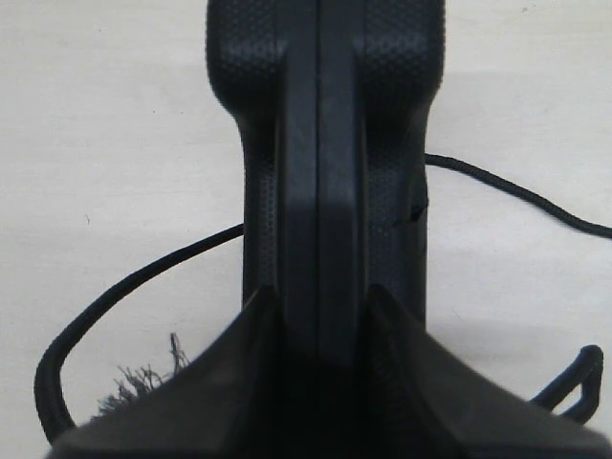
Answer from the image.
Question: Which is at a greater distance from the camera, the surface at (439, 111) or the surface at (324, 29)? Reply in plain English.
Answer: The surface at (439, 111), by depth.

Question: Where along the depth axis is the surface at (163, 69), counting from the camera (centimeters)? Roughly is fine. Reply in plain English.
Answer: Approximately 35 cm.

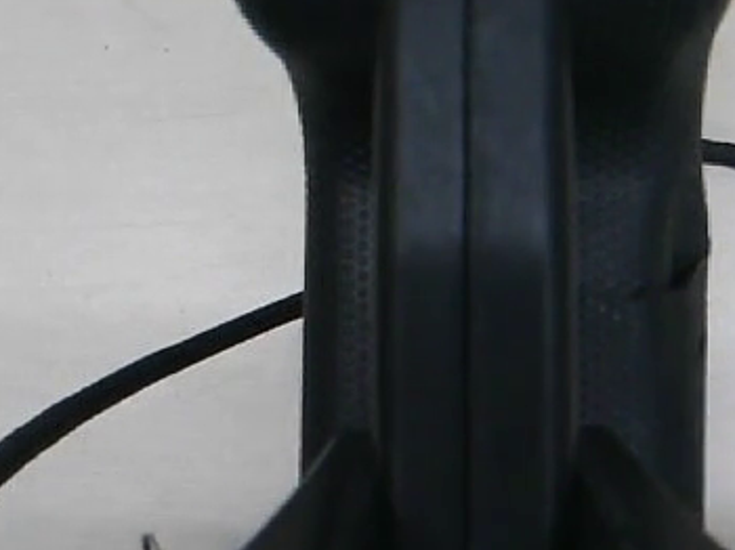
Question: Which is at a greater distance from the camera, the surface at (570, 324) or the surface at (253, 135)? Reply in plain English.
Answer: The surface at (253, 135), by depth.

Question: Where along the depth axis is the surface at (433, 240), counting from the camera (centimeters)? Roughly is fine. Reply in plain English.
Answer: Approximately 10 cm.

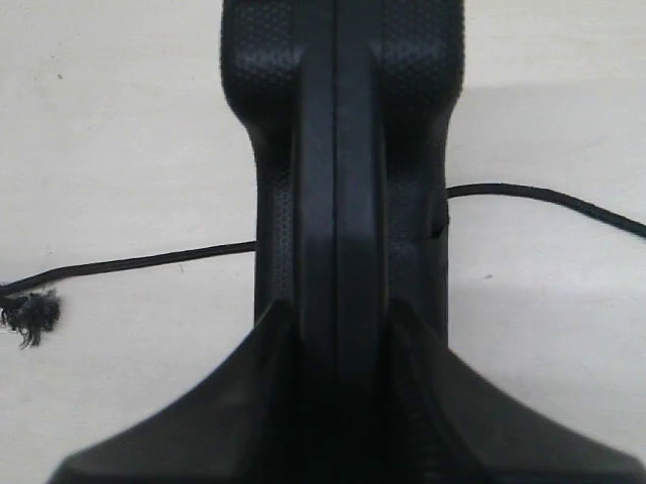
Question: Which is at a greater distance from the camera, the surface at (529, 273) or the surface at (417, 304)? Reply in plain English.
Answer: The surface at (529, 273), by depth.

Question: Where along the depth axis is the surface at (49, 365), counting from the camera (centimeters)? Roughly is fine. Reply in plain English.
Answer: Approximately 36 cm.

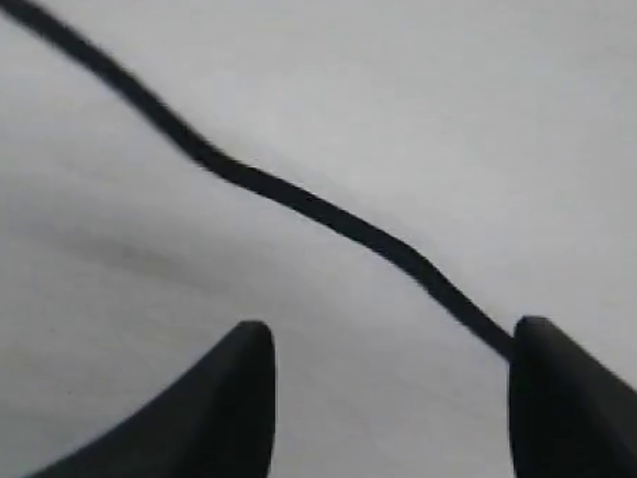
Question: Which is at a greater distance from the camera, the surface at (592, 240) or the surface at (87, 343)? Reply in plain English.
Answer: The surface at (592, 240), by depth.

Question: Where along the depth axis is the surface at (51, 275), counting from the camera (centimeters)? Roughly is fine. Reply in plain English.
Answer: Approximately 20 cm.

